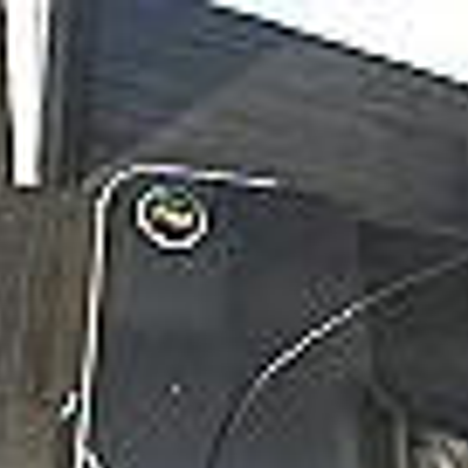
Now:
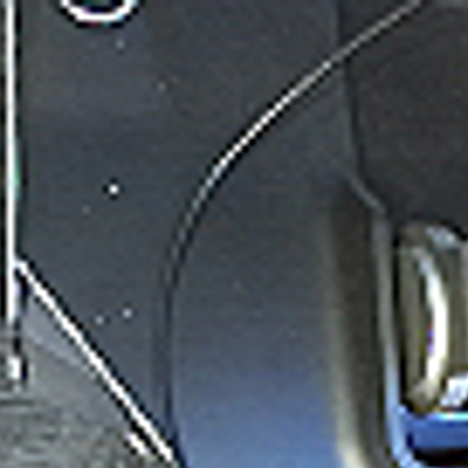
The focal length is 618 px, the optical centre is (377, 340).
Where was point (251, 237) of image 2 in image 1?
[287, 434]
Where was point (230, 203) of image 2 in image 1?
[271, 403]
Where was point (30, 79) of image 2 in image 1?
[114, 290]
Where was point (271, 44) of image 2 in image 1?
[309, 269]
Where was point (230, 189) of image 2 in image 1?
[271, 390]
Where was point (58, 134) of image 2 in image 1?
[132, 339]
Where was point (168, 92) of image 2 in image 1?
[225, 307]
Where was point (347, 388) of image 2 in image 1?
out of view
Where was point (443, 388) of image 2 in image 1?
out of view
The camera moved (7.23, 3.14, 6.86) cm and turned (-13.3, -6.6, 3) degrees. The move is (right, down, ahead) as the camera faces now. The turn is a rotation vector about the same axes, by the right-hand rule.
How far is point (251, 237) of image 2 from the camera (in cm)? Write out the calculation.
In image 1: (287, 434)
Lens distortion: small
With the camera's turn undone = (287, 434) rotated by (13.3, 6.6, -3) degrees = (361, 292)
Shift in x = 361 - 251 = 110 px
Pixels from centre = 361 - 377 = -16 px
Depth = (focal length * move right - pixels from centre * move ahead) / shift = (618 * 7.23 - (-16) * 6.86) / 110 = (4468.14 - (-109.76)) / 110 = 4577.9 / 110 = 41.6 cm
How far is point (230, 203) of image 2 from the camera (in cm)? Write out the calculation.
In image 1: (271, 403)
Lens distortion: small
With the camera's turn undone = (271, 403) rotated by (13.3, 6.6, -3) degrees = (343, 262)
Shift in x = 343 - 230 = 113 px
Pixels from centre = 343 - 377 = -34 px
Depth = (focal length * move right - pixels from centre * move ahead) / shift = (618 * 7.23 - (-34) * 6.86) / 113 = (4468.14 - (-233.24)) / 113 = 4701.38 / 113 = 41.6 cm
